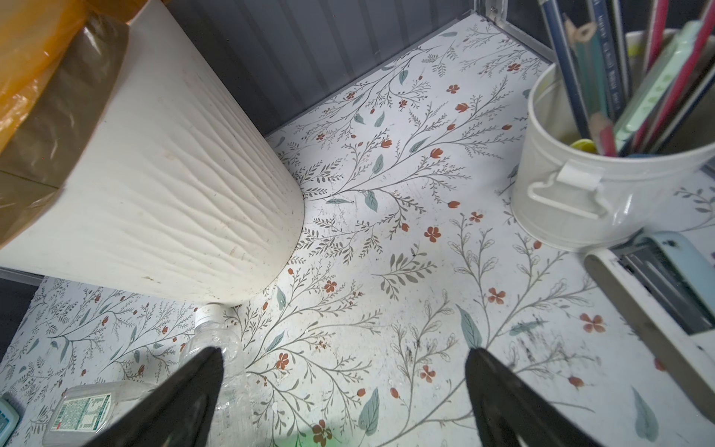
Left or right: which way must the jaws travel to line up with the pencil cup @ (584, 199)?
right
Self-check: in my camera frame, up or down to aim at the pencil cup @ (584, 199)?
up
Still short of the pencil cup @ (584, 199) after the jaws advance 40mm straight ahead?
yes
